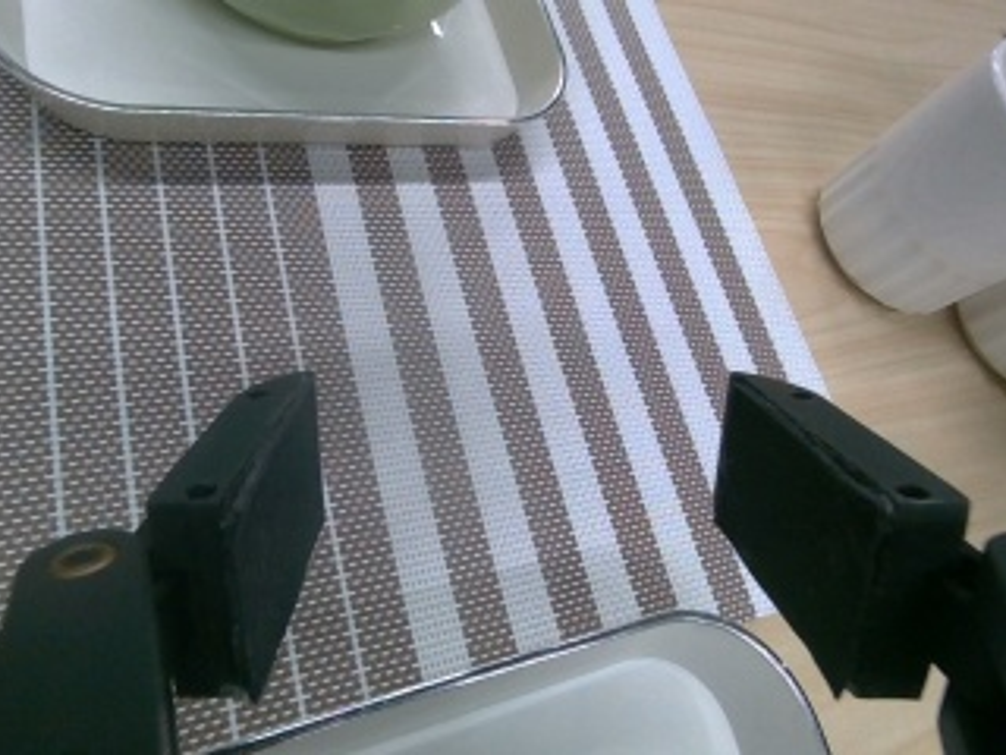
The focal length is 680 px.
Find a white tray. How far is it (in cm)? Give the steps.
Location: (149, 70)
Endpoints: (11, 72), (564, 72)
Apparent span = 564 - 11 = 553 px
Actual span ~ 14.2 cm
Depth = focal length * actual span / apparent span = 680 * 14.2 / 553 = 17.5 cm
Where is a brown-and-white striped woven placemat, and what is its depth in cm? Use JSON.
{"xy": [51, 281], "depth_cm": 14.7}
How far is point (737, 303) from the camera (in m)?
0.217
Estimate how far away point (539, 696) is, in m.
0.142
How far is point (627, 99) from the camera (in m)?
0.237
